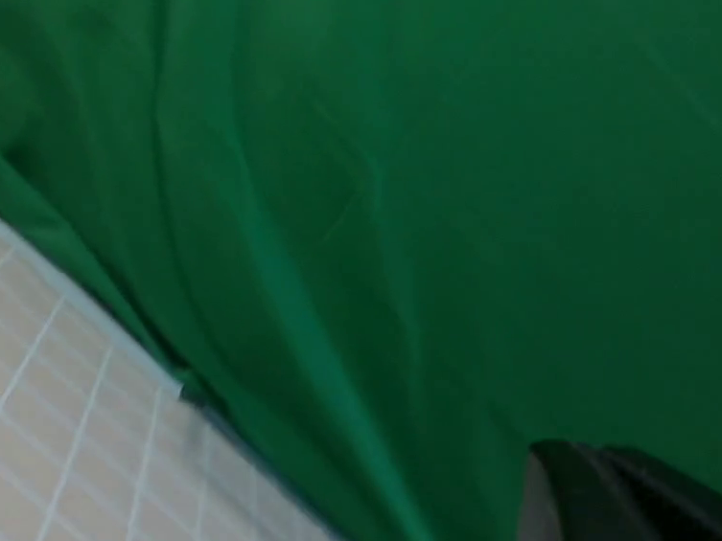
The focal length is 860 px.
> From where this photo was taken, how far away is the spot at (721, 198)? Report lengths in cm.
68.2 centimetres
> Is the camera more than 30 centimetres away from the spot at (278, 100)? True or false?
true
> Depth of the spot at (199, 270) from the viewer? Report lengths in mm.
644 millimetres
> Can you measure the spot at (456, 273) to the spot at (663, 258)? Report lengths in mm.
156 millimetres
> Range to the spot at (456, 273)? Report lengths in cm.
67.7 centimetres
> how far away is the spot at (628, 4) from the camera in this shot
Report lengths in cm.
63.8 centimetres
